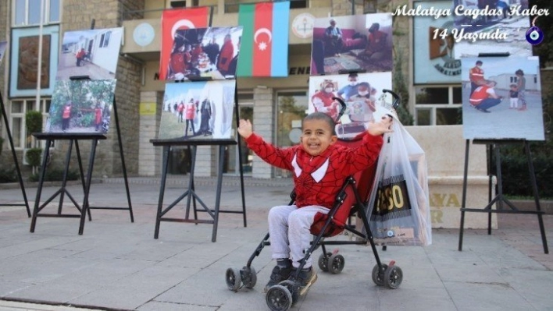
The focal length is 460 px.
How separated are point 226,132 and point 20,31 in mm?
17005

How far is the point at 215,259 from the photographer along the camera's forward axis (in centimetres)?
410

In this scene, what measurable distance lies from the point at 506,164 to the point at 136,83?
13.9 m

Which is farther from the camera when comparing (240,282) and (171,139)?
(171,139)

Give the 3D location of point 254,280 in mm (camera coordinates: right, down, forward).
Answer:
(-154, 868, 3180)

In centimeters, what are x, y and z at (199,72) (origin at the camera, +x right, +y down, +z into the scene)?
(-93, -101, 556)

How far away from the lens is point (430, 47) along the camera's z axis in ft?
49.3

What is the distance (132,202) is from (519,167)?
7.78 metres

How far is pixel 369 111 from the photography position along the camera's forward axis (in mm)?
5543

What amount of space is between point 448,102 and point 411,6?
3.41m

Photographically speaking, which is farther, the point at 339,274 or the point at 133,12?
the point at 133,12

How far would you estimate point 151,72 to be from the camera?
18.4 meters

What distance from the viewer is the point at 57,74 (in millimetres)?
6125

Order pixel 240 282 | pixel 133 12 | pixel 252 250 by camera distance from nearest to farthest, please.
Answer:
pixel 240 282, pixel 252 250, pixel 133 12

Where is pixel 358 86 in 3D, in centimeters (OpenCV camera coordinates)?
(101, -85, 570)

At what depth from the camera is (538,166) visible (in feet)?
29.4

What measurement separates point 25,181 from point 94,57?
10661 mm

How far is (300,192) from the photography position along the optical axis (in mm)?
3195

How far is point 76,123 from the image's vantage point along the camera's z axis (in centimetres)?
567

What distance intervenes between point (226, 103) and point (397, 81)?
10.4 m

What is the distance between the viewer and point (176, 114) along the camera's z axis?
5480mm

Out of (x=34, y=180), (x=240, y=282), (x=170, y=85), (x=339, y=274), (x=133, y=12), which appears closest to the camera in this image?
(x=240, y=282)

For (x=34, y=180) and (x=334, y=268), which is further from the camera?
(x=34, y=180)
